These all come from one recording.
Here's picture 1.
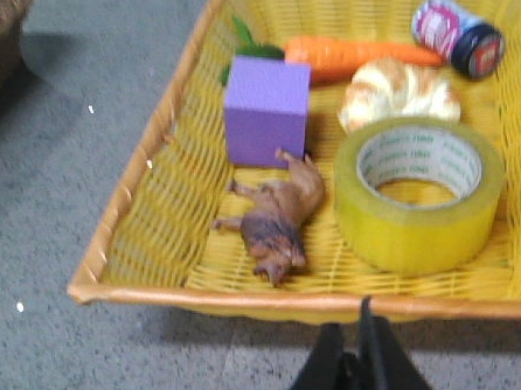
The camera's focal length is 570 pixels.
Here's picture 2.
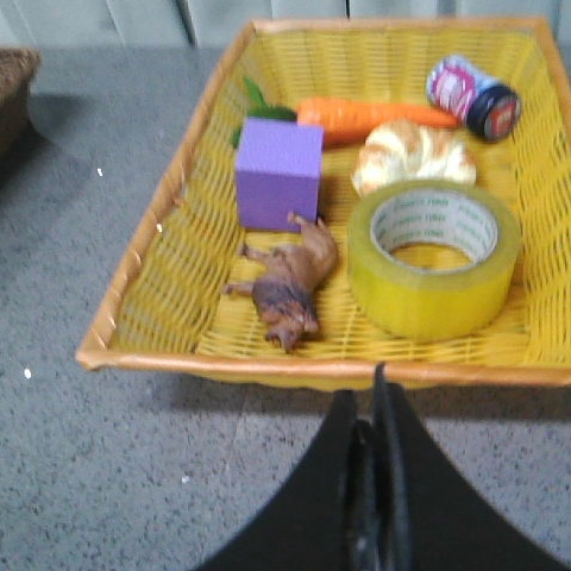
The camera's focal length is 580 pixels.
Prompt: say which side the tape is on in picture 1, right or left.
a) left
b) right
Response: b

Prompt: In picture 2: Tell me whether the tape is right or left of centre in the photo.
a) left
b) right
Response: b

